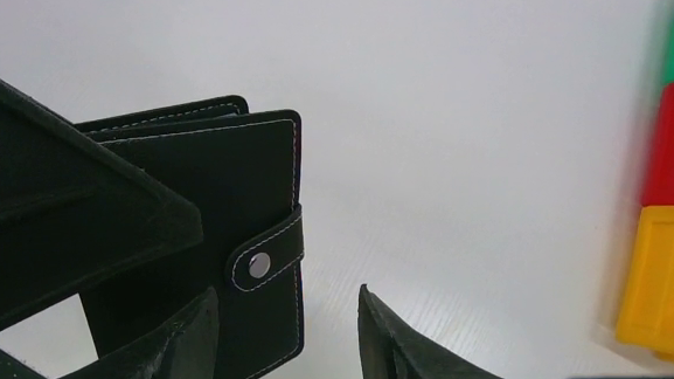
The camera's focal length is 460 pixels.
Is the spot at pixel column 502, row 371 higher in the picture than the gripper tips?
No.
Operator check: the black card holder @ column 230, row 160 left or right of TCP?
In this image, the black card holder @ column 230, row 160 sits on the gripper's left.
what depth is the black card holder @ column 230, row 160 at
The black card holder @ column 230, row 160 appears at a camera distance of 15.2 cm.
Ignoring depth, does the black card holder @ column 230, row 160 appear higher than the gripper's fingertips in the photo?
Yes.
